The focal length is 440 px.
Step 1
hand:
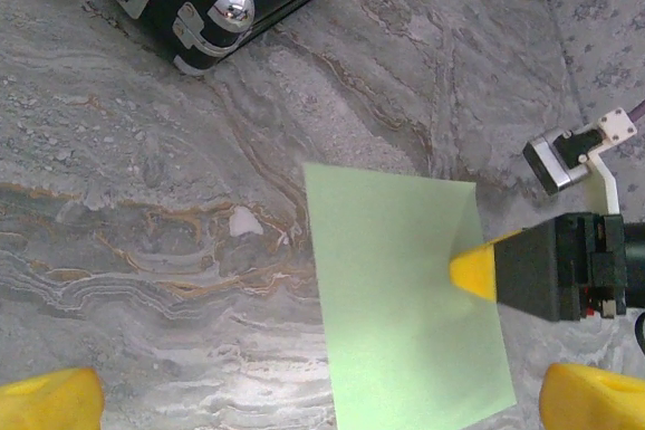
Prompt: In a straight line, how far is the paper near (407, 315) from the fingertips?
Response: 9in

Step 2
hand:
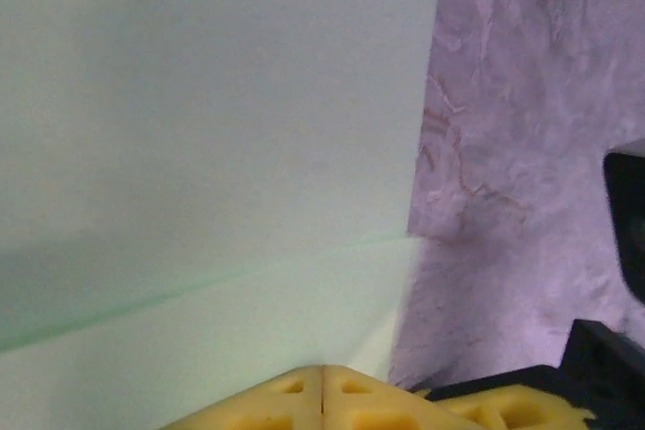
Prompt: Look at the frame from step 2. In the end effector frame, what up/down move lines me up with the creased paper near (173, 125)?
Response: Up by 2in

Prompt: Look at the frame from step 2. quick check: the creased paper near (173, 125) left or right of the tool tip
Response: Left

